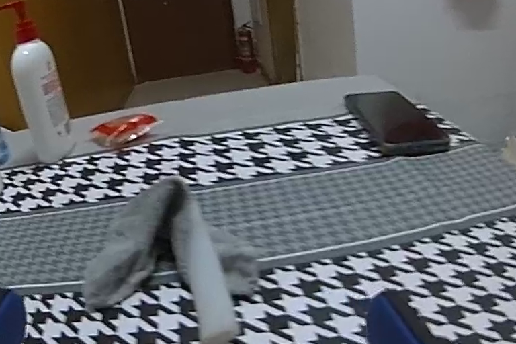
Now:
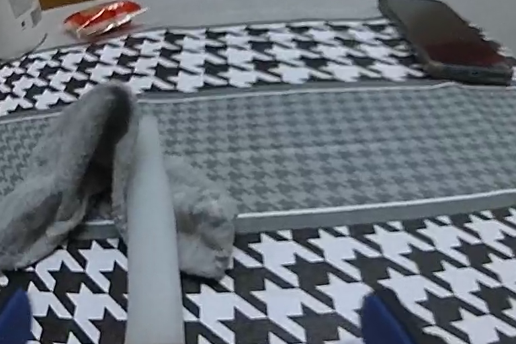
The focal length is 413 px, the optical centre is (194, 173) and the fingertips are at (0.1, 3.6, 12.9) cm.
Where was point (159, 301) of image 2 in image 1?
[219, 310]
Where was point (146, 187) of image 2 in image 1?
[198, 243]
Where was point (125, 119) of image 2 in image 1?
[181, 201]
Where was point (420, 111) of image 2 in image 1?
[377, 181]
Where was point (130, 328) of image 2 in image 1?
[200, 329]
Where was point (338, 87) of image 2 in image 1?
[316, 172]
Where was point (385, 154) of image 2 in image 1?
[352, 212]
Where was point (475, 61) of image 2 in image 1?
[420, 137]
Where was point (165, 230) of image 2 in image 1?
[216, 269]
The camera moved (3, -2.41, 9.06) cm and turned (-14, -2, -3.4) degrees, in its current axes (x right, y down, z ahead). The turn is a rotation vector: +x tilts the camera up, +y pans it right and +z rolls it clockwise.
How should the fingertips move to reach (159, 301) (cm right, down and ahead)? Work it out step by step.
Match in image 1: (219, 310)
Lens distortion: small
Without the rotation = (219, 310) rotated by (14, 2, 3.4) degrees = (227, 206)
Shift in y = 206 - 301 = -95 px
Pixels from centre = 206 - 173 = 33 px
Depth = (focal length * move down - pixels from centre * move ahead) / shift = (413 * (-2.41) - 33 * 9.06) / (-95) = (-995.33 - 298.98) / (-95) = -1294.31 / (-95) = 13.6 cm
Right of the camera ~ -1.2 cm
Down from the camera ~ 4.4 cm
Offset = (right, down, depth) - fingertips = (-1.2, 4.4, 13.6) - (0.1, 3.6, 12.9) = (-1.3, 0.8, 0.7) cm
If I closed now, would that point be between the fingertips? yes
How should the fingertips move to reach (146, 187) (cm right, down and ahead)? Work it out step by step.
Match in image 1: (198, 243)
Lens distortion: small
Without the rotation = (198, 243) rotated by (14, 2, 3.4) degrees = (211, 142)
Shift in x = 211 - 146 = 65 px
Pixels from centre = 211 - 194 = 17 px
Depth = (focal length * move right - pixels from centre * move ahead) / shift = (413 * 3 - 17 * 9.06) / 65 = (1239 - 154.02) / 65 = 1084.98 / 65 = 16.7 cm
Right of the camera = (x - centre x) * depth / focal length = (146 - 194) * 16.7 / 413 = -1.9 cm
Down from the camera = (y - centre y) * depth / focal length = (187 - 173) * 16.7 / 413 = 0.6 cm
Offset = (right, down, depth) - fingertips = (-1.9, 0.6, 16.7) - (0.1, 3.6, 12.9) = (-2.0, -3.0, 3.8) cm
If I closed now, would that point be between the fingertips? no
